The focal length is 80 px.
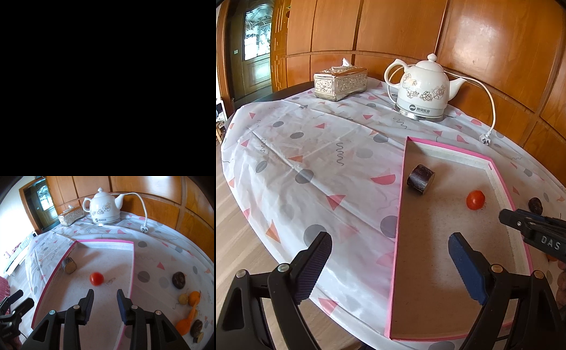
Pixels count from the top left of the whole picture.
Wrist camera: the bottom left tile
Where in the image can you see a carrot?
(192,312)

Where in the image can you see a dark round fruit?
[178,280]

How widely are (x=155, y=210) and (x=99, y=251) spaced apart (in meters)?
0.328

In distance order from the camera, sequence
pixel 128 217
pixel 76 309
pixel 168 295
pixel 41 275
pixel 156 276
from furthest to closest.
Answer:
pixel 128 217 > pixel 41 275 > pixel 156 276 > pixel 168 295 > pixel 76 309

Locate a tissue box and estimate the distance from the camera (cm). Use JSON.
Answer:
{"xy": [71, 215], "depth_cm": 42.6}

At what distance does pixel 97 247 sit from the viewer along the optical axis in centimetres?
24.5

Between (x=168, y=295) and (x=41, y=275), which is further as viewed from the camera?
(x=41, y=275)

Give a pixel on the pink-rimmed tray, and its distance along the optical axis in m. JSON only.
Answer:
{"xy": [132, 269], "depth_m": 0.159}

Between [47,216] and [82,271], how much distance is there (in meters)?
4.271

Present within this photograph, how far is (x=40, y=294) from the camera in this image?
0.180 metres

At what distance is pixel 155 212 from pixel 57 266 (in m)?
0.441

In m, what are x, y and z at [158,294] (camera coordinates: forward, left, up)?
(0.142, -0.113, -0.053)

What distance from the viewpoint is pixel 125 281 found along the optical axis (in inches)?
6.63

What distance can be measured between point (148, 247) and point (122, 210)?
0.311 m

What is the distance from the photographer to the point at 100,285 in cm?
17.3

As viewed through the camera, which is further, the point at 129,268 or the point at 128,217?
the point at 128,217

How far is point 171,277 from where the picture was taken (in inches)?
6.20

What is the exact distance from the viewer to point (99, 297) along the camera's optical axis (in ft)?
0.513

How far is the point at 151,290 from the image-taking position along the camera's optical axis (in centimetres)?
15.1

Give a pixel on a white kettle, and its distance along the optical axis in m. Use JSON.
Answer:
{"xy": [104, 209], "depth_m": 0.283}

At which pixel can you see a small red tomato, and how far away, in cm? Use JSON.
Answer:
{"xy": [96, 278], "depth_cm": 15.8}

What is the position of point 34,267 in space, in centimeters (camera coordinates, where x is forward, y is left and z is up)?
(26.3, 31.3, 1.0)

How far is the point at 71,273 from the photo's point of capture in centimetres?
20.4
